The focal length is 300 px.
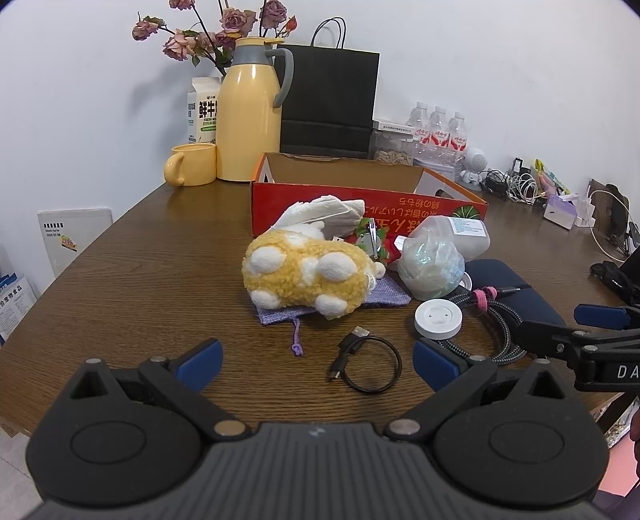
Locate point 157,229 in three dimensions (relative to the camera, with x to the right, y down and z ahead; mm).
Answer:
(-223, -53, 369)

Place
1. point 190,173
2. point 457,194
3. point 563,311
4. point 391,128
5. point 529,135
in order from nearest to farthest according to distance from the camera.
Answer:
point 563,311
point 457,194
point 190,173
point 391,128
point 529,135

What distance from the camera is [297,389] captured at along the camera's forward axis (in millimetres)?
184

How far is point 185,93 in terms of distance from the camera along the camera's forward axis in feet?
2.225

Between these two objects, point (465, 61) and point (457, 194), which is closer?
point (457, 194)

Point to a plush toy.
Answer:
(308,278)

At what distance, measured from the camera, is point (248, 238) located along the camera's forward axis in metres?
0.364

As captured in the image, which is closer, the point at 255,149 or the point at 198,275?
the point at 198,275

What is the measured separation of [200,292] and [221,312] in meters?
0.038

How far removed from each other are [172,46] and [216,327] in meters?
0.581

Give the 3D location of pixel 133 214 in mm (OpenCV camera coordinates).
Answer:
(-298, -85, 409)

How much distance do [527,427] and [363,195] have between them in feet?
1.047

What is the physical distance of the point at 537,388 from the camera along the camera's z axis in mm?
74

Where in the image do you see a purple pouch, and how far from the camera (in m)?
(388, 294), 0.271 m

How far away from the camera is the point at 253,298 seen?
0.721 feet

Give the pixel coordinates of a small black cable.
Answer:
[368,360]

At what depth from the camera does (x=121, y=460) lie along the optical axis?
41 millimetres

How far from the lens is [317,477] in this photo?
0.045 m

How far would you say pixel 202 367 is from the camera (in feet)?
0.387

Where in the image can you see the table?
[132,280]

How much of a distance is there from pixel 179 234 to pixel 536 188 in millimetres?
1021
